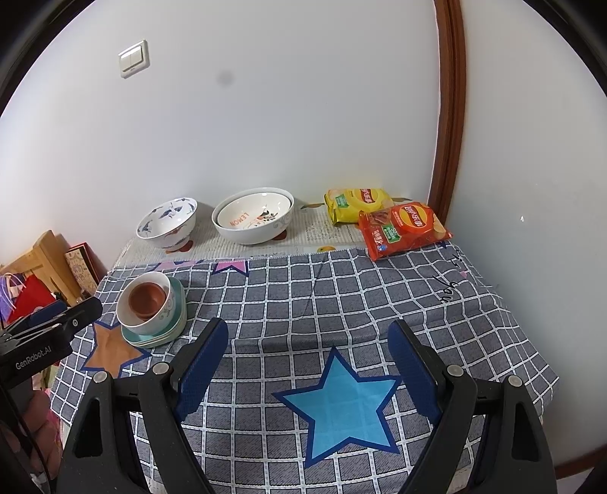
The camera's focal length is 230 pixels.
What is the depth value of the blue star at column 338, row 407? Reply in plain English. Approximately 25.4 cm.
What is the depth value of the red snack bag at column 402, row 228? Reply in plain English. Approximately 43.9 cm.
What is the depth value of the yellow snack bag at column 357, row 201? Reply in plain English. Approximately 53.6 cm.
